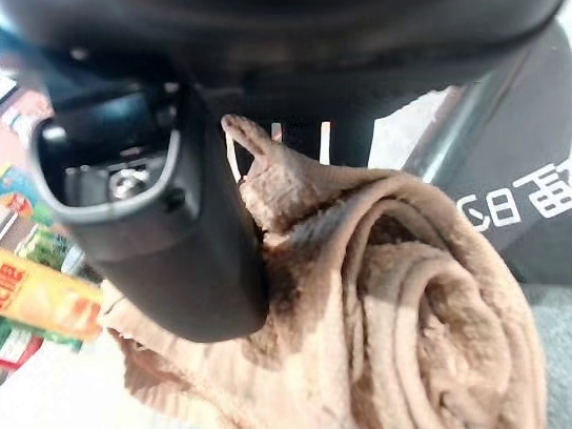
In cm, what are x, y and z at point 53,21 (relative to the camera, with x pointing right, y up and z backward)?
(-3.4, 2.8, -4.3)

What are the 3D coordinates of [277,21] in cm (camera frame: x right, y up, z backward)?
(-0.1, 2.8, -4.5)

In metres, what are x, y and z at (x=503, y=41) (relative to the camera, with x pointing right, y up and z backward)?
(0.036, 0.028, -0.053)

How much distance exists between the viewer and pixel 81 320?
375mm

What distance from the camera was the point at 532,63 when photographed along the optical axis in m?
0.199

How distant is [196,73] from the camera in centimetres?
5.3

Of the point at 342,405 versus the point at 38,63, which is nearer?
the point at 38,63

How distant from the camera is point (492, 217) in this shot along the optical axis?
0.160m

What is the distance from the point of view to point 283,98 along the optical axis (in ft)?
0.209

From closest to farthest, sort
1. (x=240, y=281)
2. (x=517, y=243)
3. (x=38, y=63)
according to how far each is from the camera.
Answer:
(x=38, y=63)
(x=240, y=281)
(x=517, y=243)

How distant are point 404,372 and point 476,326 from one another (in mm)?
24

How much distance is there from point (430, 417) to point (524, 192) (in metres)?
0.131

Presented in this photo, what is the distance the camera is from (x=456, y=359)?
80 mm

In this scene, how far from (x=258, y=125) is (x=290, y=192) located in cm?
2.1

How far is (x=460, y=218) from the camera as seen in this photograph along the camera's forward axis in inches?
3.38

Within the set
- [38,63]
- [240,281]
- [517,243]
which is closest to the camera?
[38,63]

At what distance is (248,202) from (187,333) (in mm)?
37

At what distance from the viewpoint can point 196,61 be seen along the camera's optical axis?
0.166ft

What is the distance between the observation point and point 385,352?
7.1 cm

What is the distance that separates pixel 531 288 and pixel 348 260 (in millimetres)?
110

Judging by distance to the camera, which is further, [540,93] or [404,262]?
[540,93]

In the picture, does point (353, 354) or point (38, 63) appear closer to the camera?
point (38, 63)
